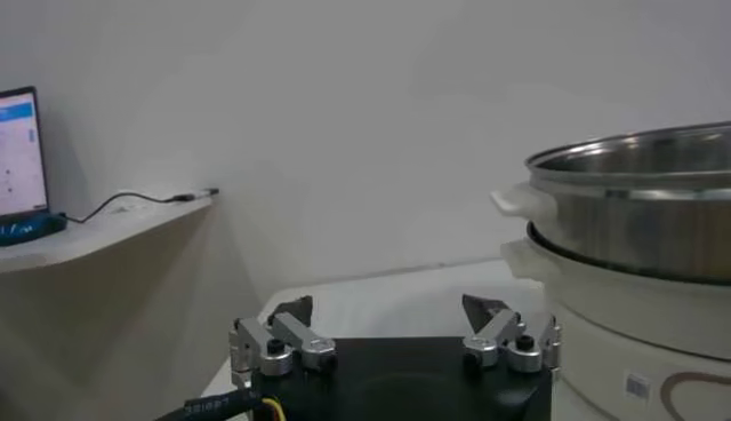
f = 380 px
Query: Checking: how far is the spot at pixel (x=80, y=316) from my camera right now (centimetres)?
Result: around 82.7 centimetres
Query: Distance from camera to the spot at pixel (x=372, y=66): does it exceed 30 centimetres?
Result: yes
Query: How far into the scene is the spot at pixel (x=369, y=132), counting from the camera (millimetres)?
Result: around 693 millimetres
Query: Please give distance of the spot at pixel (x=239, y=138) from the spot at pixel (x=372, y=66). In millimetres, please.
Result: around 283 millimetres
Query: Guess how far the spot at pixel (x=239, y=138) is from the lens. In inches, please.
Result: around 28.1 inches
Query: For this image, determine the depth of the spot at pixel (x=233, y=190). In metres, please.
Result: around 0.739 metres
